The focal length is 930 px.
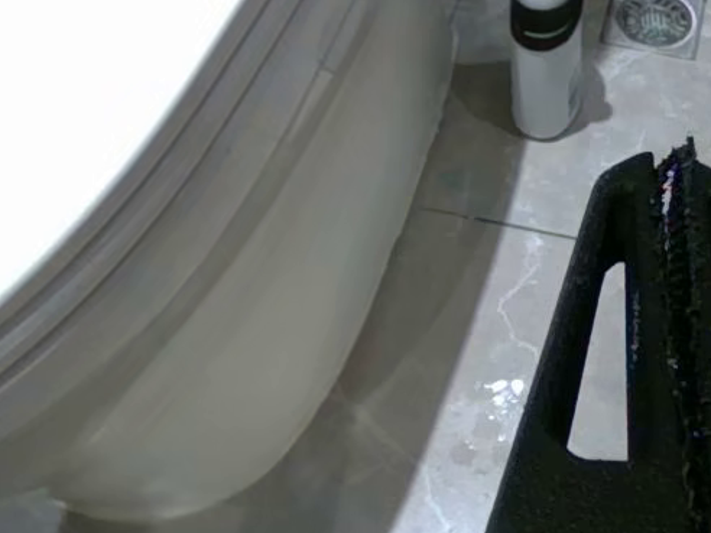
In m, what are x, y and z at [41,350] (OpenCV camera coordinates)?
(-0.113, 0.031, 0.383)

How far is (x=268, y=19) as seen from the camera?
0.428 m

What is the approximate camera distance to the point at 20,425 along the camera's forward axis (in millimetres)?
409

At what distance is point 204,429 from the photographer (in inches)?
26.50

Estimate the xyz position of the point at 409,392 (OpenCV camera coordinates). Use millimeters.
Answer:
(45, 102, 781)

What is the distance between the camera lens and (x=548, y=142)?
2.882 feet

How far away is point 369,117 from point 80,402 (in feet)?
1.199

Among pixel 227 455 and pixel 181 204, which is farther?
pixel 227 455

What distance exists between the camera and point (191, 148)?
1.319 feet

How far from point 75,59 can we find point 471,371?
46.8 centimetres

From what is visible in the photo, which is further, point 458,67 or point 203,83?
point 458,67

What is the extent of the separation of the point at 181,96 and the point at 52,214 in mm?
65

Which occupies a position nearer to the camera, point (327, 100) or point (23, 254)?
point (23, 254)

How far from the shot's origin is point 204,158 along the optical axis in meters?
0.413

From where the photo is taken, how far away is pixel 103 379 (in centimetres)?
44.9

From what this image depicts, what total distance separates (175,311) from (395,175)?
37.3 cm

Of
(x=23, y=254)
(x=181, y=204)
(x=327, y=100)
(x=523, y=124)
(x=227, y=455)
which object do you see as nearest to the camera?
(x=23, y=254)

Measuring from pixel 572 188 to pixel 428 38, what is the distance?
0.616ft

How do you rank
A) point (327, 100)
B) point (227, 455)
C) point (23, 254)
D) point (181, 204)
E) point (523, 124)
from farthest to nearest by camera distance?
point (523, 124) > point (227, 455) > point (327, 100) > point (181, 204) > point (23, 254)

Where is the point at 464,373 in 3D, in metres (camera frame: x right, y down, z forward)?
(0.090, 0.088, 0.781)

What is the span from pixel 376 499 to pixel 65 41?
1.502 ft

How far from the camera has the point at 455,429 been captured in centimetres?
75.9

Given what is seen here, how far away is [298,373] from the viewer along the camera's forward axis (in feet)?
2.407
